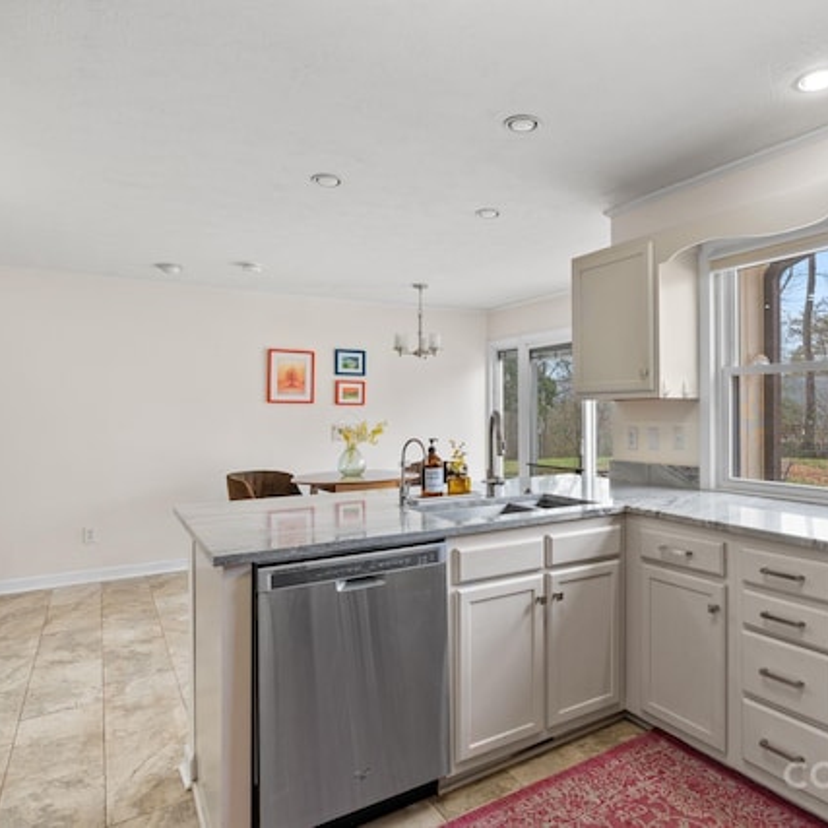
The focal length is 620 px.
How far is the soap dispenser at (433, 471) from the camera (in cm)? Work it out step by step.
Edges: (432, 438), (433, 496)
True size: about 25.2 cm
Apparent size = sqrt((433 - 432)^2 + (496 - 438)^2) = 58 px
Depth = focal length * true size / apparent size = 620 * 25.2 / 58 = 269.4 cm
